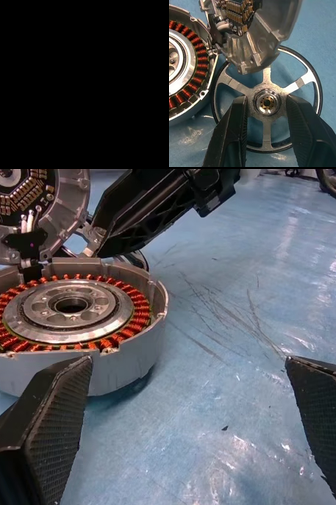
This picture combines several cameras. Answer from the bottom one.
- which nearer the spot at (239, 466) vs the spot at (16, 243): spot at (239, 466)
- the housing at (61, 322) observed depth (cm): 12.9
- depth order the spot at (69, 231) vs the spot at (150, 409) - farther: spot at (69, 231)
- larger camera distance the spot at (67, 279) or the spot at (84, 335): spot at (67, 279)
- line length the housing at (61, 322) to the spot at (16, 243) (cm): 6.0
- spatial distance the spot at (67, 279) to the spot at (84, 335) (cm): 6.1
- the spot at (239, 411) observed depth (cm): 13.6
- the spot at (150, 409) to the spot at (239, 411) straight line (cm): 4.2
